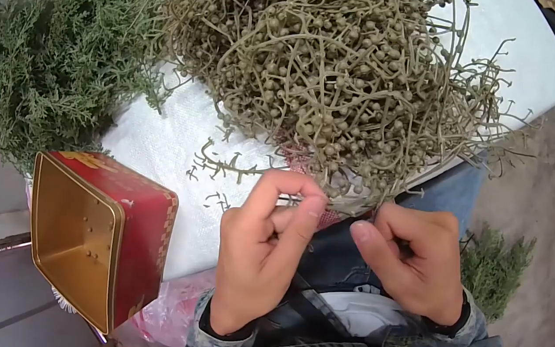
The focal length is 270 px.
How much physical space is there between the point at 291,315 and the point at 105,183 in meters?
0.327

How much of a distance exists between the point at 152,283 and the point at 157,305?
601 mm

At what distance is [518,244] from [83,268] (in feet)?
4.985

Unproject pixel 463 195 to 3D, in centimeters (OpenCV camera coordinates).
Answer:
(38.3, 4.8, 46.0)

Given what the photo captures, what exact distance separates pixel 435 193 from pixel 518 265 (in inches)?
36.05

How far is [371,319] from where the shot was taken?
0.359 meters

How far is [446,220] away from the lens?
0.592ft

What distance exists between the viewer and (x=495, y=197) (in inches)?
33.50

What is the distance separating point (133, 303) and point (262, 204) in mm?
256

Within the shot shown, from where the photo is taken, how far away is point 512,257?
2.702 ft

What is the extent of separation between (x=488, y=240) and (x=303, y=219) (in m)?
1.138

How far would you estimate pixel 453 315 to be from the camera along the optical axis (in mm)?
194

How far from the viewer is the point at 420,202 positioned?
0.463m

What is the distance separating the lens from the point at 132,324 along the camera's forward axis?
89.4cm

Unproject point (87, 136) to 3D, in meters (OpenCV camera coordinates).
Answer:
(-0.301, -0.056, 0.347)

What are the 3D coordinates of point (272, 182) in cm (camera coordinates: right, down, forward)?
(-0.3, 0.6, 19.0)

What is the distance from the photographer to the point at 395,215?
0.600ft

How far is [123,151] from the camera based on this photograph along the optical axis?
36.0 cm
